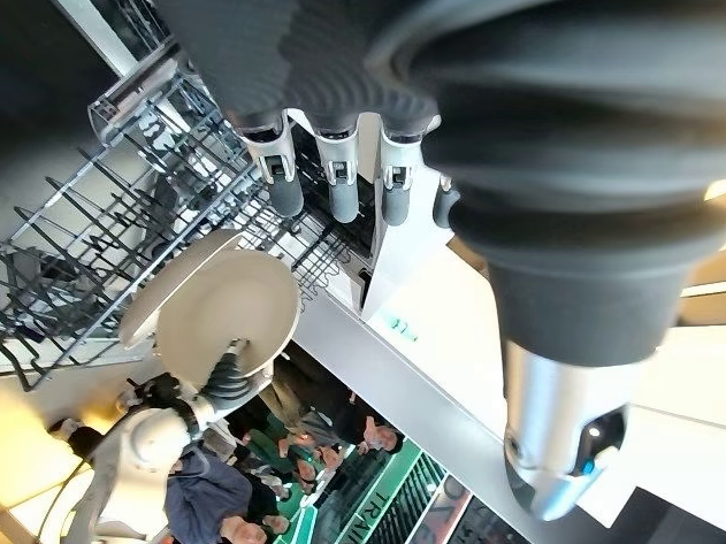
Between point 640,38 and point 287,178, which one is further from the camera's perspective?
point 287,178

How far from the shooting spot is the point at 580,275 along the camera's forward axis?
6.7cm

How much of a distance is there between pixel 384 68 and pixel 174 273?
1.379 ft

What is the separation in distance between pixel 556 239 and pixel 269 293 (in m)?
0.439

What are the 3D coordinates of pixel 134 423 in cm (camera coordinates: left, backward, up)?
(21.3, -33.7, -14.2)

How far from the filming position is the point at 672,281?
6.6cm

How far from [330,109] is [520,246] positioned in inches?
2.21

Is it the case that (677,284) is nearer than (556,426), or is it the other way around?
(677,284)

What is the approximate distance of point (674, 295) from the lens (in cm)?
7.0

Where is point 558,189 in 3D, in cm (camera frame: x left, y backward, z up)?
(-3.1, -5.8, 1.3)

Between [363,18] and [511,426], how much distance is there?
0.121m

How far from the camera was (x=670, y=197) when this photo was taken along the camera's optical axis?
5.7cm

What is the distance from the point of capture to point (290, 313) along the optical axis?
1.498ft

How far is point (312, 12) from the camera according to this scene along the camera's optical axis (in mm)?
65

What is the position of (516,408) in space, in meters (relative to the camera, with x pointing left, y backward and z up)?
(-0.048, -0.111, -0.043)

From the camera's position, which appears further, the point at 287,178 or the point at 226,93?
the point at 287,178

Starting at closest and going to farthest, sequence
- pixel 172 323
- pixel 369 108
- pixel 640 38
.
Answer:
1. pixel 640 38
2. pixel 369 108
3. pixel 172 323

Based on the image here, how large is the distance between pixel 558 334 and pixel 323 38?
3.06 inches

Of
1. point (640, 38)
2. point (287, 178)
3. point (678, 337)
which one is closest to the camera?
point (640, 38)

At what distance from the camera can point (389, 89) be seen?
8.0 centimetres

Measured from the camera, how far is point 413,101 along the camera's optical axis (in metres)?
0.088

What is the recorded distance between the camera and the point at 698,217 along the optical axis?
6.0 cm
